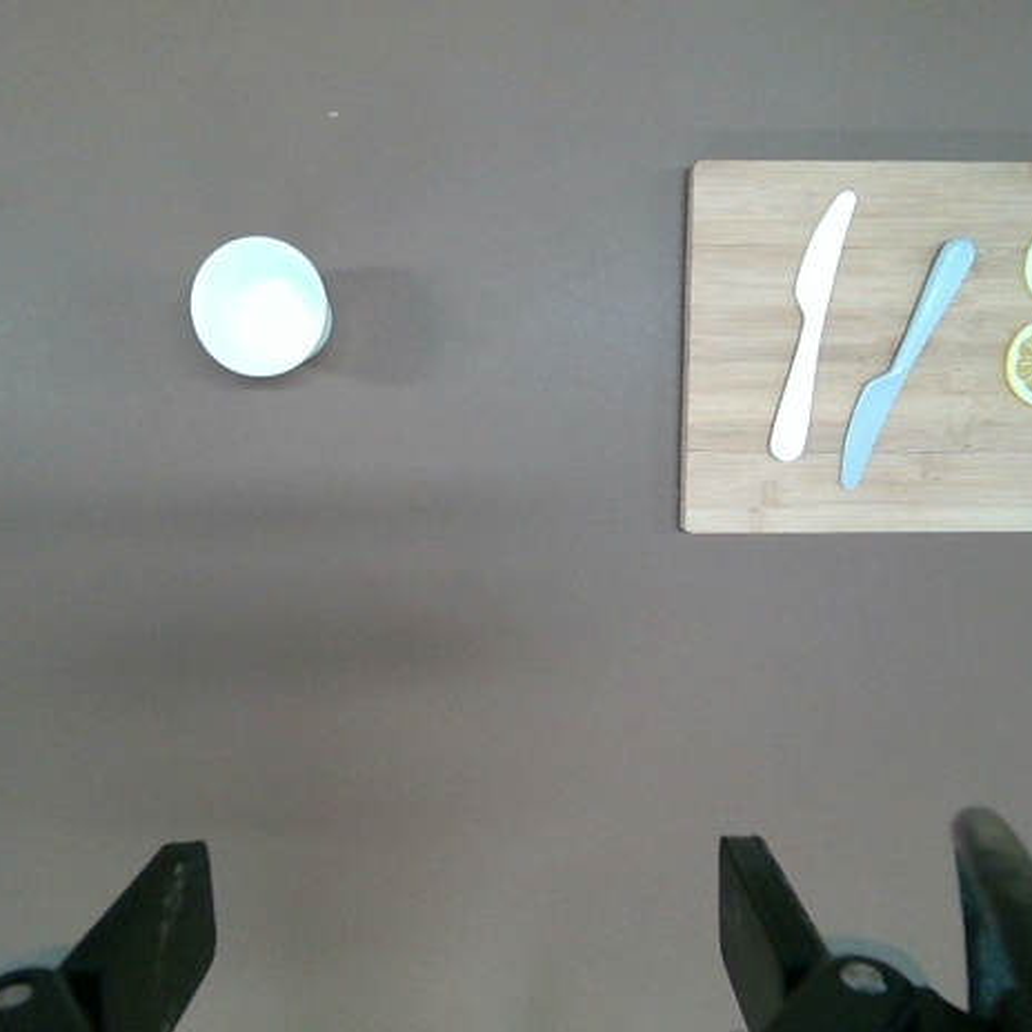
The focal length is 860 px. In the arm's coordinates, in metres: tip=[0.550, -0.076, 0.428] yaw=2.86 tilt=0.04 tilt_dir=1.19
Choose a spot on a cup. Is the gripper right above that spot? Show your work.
Cup: pixel (261, 312)
Where the gripper would land: (501, 530)
Gap right in the picture ≈ -0.139 m
Gap up in the picture ≈ 0.140 m
Picture right, in the arm's axes = (cos(yaw), sin(yaw)) = (cos(2.86), sin(2.86)) = (-0.961, 0.278)
Picture up, in the arm's axes = (-sin(yaw), cos(yaw)) = (-0.278, -0.961)
Move = gap right × picture right + gap up × picture up = -0.139 × (-0.961, 0.278) + 0.140 × (-0.278, -0.961) = (0.095, -0.173) m
New position = tip + move = (0.550, -0.076) + (0.095, -0.173) = (0.645, -0.249) m
Distance to move = √(0.095² + (-0.173)²) = 0.197 m
Lined up (within 0.02 m)? 0.197 ≥ 0.02, so no
